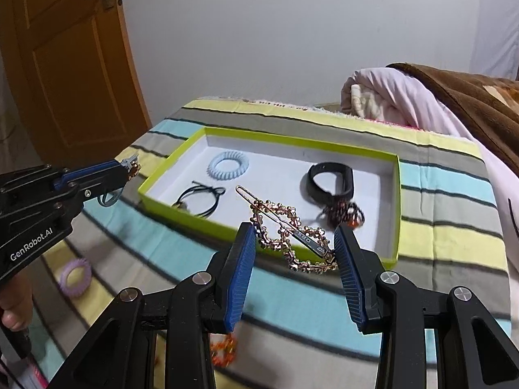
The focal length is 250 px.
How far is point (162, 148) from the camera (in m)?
0.377
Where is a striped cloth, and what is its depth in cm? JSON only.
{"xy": [305, 363], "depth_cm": 14.7}
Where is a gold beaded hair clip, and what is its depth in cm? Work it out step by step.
Pixel: (314, 238)
Opposite edges: (270, 248), (296, 214)
Apparent span = √((296 − 270)² + (248 − 214)²) = 43 px
Physical span ≈ 2.3 cm
Depth = focal length × physical span / apparent span = 250 × 2.3 / 43 = 13.4 cm
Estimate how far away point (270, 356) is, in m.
0.152
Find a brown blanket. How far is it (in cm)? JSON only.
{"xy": [488, 100], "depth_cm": 50.0}
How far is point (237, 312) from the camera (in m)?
0.076
